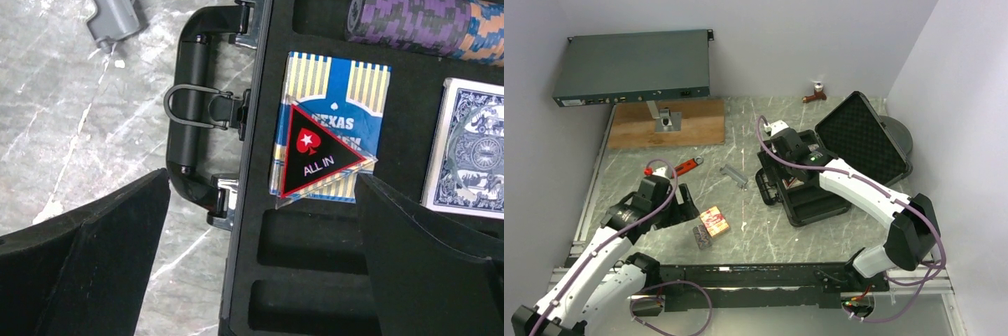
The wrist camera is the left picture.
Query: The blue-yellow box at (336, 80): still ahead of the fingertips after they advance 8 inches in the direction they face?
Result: No
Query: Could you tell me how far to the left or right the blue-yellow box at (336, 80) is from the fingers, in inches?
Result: Right: 1.7 inches
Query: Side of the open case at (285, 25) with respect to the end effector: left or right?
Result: Right
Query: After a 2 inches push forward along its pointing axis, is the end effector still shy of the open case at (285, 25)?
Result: Yes
